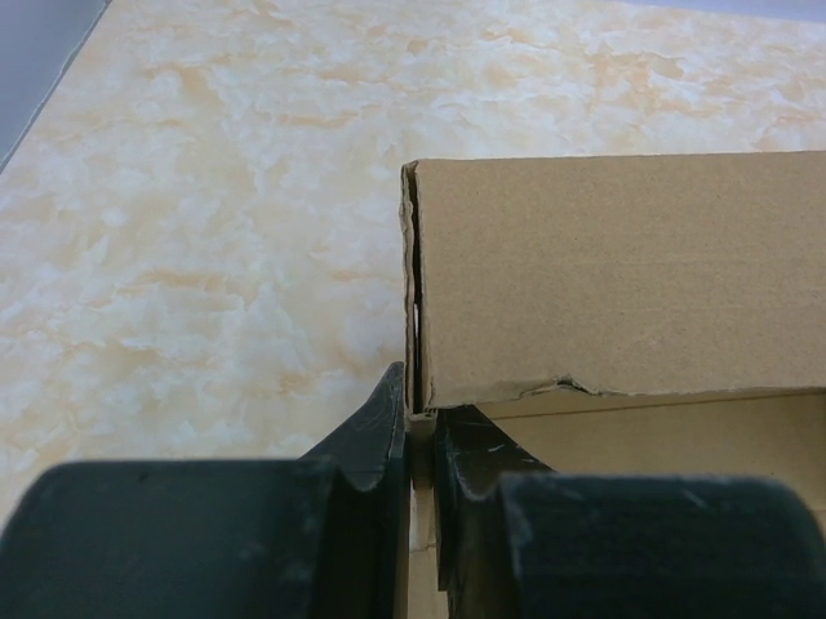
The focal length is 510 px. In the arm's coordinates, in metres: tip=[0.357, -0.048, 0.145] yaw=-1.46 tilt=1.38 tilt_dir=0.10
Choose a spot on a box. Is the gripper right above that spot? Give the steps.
Box: at (629, 302)
Where the gripper would land: (422, 375)
Offset right in the image ≈ 0.035 m
Offset up in the image ≈ -0.011 m, ignoring height (the point only appears above the landing spot because of the viewpoint)
Image right, in the arm's axes = (cos(yaw), sin(yaw)) = (cos(-1.46), sin(-1.46)) = (0.111, -0.994)
Image up, in the arm's axes = (-sin(yaw), cos(yaw)) = (0.994, 0.111)
Move = offset right · image right + offset up · image up = 0.035 · (0.111, -0.994) + (-0.011) · (0.994, 0.111) = (-0.007, -0.036) m
New position = tip + move = (0.357, -0.048) + (-0.007, -0.036) = (0.350, -0.084) m
Distance to move = √((-0.007)² + (-0.036)²) = 0.037 m
Lined up (within 0.02 m)? 0.037 ≥ 0.02, so no
